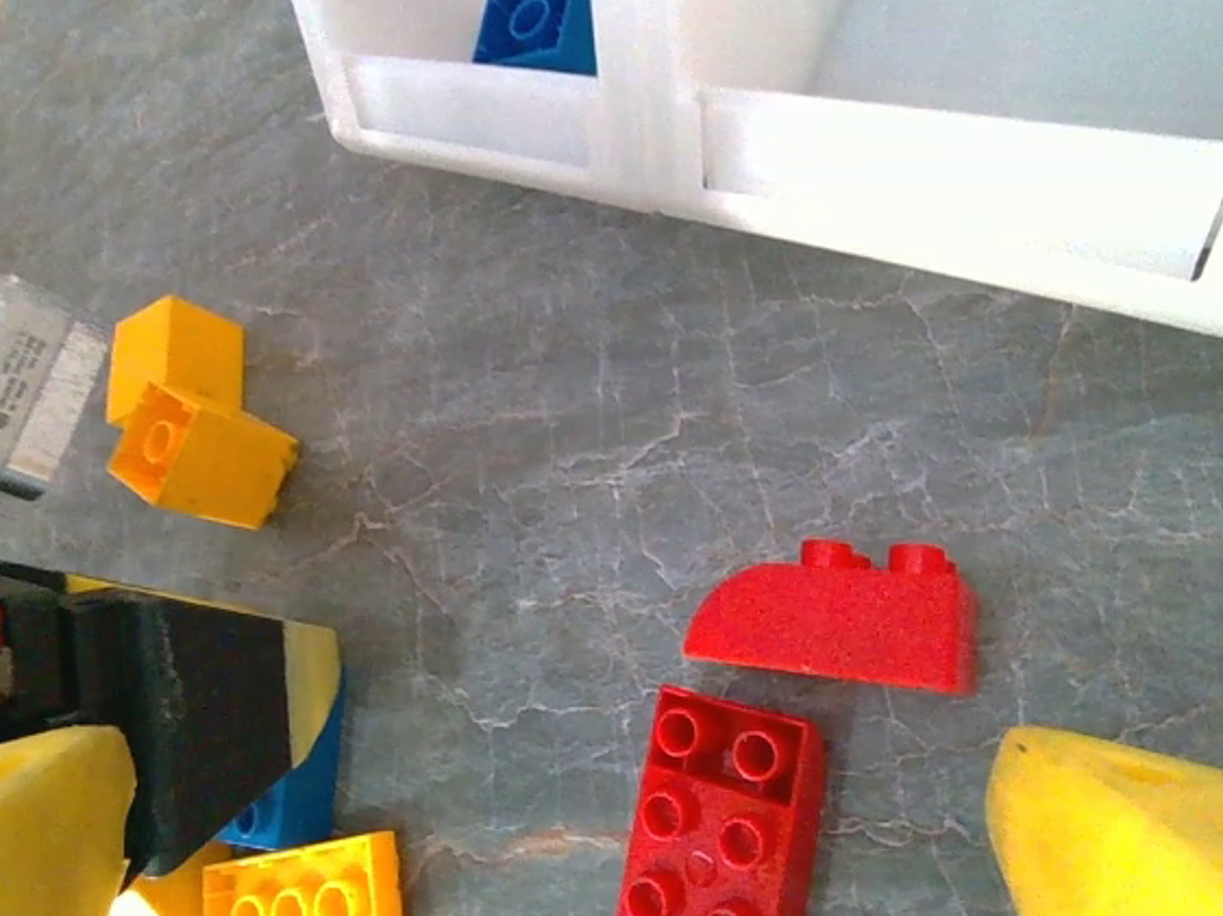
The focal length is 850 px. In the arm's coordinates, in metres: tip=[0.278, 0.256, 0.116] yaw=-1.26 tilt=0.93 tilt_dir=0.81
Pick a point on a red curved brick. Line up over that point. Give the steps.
Red curved brick: pixel (834, 621)
Going straight down, the gripper lands at: (797, 757)
Gap right in the image ≈ 0.013 m
Gap up in the image ≈ 0.023 m
Image right, in the arm's axes = (cos(yaw), sin(yaw)) = (cos(-1.26), sin(-1.26)) = (0.306, -0.952)
Image up, in the arm's axes = (-sin(yaw), cos(yaw)) = (0.952, 0.306)
Move = gap right × image right + gap up × image up = 0.013 × (0.306, -0.952) + 0.023 × (0.952, 0.306) = (0.026, -0.005) m
New position = tip + move = (0.278, 0.256) + (0.026, -0.005) = (0.304, 0.251) m
Length of the move = √(0.026² + (-0.005)²) = 0.026 m
Already lined up (within 0.02 m)? 0.026 ≥ 0.02, so no
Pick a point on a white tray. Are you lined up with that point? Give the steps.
White tray: pixel (660, 120)
Going straight down, the gripper lands at: (797, 757)
Gap right in the image ≈ -0.007 m
Gap up in the image ≈ 0.125 m
Image right, in the arm's axes = (cos(yaw), sin(yaw)) = (cos(-1.26), sin(-1.26)) = (0.306, -0.952)
Image up, in the arm's axes = (-sin(yaw), cos(yaw)) = (0.952, 0.306)
Move = gap right × image right + gap up × image up = -0.007 × (0.306, -0.952) + 0.125 × (0.952, 0.306) = (0.117, 0.045) m
New position = tip + move = (0.278, 0.256) + (0.117, 0.045) = (0.395, 0.301) m
Length of the move = √(0.117² + 0.045²) = 0.125 m
Lined up (within 0.02 m)? 0.125 ≥ 0.02, so no
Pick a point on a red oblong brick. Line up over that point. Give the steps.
Red oblong brick: pixel (714, 838)
Going straight down, the gripper lands at: (797, 757)
Gap right in the image ≈ -0.017 m
Gap up in the image ≈ -0.014 m
Image right, in the arm's axes = (cos(yaw), sin(yaw)) = (cos(-1.26), sin(-1.26)) = (0.306, -0.952)
Image up, in the arm's axes = (-sin(yaw), cos(yaw)) = (0.952, 0.306)
Move = gap right × image right + gap up × image up = -0.017 × (0.306, -0.952) + (-0.014) × (0.952, 0.306) = (-0.019, 0.012) m
New position = tip + move = (0.278, 0.256) + (-0.019, 0.012) = (0.259, 0.268) m
Length of the move = √((-0.019)² + 0.012²) = 0.022 m
Already lined up (within 0.02 m)? 0.022 ≥ 0.02, so no
